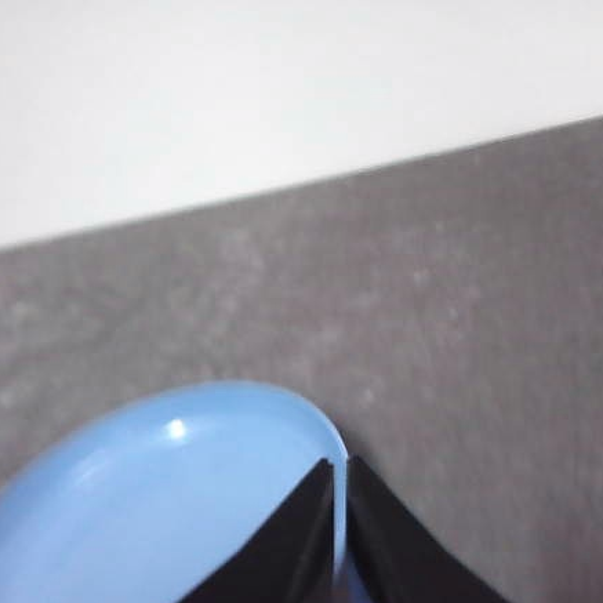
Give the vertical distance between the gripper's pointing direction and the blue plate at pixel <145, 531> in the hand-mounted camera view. The up/down move of the end effector in its own frame that lines it up with the blue plate at pixel <145, 531> is 0.135 m down.
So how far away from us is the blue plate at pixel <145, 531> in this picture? The z-distance from the camera to the blue plate at pixel <145, 531> is 0.312 m.
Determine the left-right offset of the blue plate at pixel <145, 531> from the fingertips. Compared with the fingertips, the blue plate at pixel <145, 531> sits off to the side by 0.096 m to the left.
